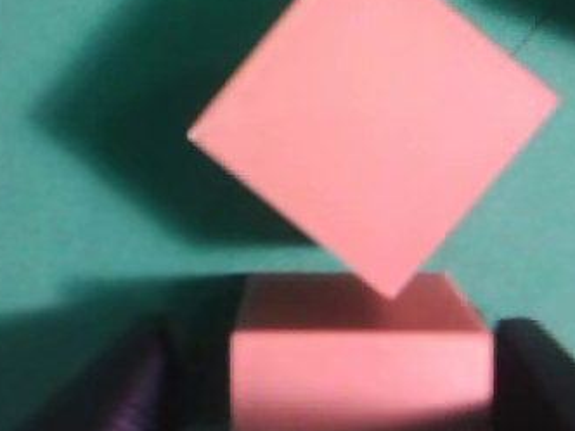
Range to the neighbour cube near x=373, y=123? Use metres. 0.097m or so.
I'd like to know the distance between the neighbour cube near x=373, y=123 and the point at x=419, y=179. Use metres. Just about 0.008m.
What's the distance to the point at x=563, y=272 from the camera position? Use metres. 0.129m, roughly.
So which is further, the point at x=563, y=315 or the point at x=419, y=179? The point at x=563, y=315 lies farther out.
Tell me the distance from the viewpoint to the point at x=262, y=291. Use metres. 0.118m.
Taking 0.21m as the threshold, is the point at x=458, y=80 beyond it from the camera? No.
